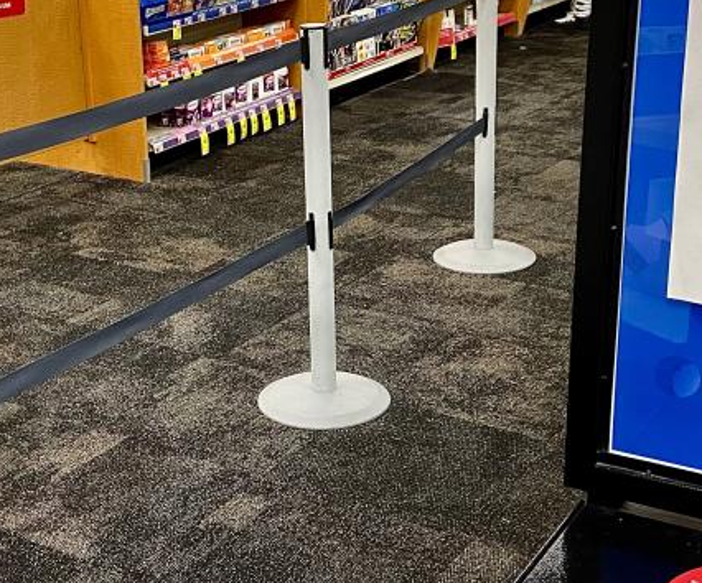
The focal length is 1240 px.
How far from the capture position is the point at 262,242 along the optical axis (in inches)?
177

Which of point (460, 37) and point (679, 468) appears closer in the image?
point (679, 468)

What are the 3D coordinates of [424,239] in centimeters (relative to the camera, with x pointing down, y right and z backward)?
(-19, 27, -455)

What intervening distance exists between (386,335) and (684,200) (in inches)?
90.0

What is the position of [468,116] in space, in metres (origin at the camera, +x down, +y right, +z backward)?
(-0.90, 0.60, -6.30)

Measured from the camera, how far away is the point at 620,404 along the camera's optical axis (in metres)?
1.60

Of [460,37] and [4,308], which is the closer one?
[4,308]

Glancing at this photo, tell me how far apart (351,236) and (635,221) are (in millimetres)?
3128

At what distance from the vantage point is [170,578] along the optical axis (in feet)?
8.25

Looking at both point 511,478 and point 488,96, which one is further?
point 488,96

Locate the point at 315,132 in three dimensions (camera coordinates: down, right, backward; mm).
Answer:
(-385, -86, -2974)

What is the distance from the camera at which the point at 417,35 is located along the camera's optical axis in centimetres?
735

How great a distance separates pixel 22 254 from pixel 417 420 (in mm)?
1892

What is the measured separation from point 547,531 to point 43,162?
3560mm

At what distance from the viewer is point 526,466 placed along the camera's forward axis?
2.95 m

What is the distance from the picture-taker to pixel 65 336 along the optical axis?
3.70 meters

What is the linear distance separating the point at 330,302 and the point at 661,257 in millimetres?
1726

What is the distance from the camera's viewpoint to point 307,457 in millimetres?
3004

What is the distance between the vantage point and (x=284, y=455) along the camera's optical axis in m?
3.01

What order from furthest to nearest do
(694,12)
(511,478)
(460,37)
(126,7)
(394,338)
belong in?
(460,37)
(126,7)
(394,338)
(511,478)
(694,12)

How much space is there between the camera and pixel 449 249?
14.5ft

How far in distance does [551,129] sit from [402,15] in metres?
2.84

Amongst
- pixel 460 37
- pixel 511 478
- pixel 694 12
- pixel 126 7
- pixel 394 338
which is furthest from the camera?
pixel 460 37
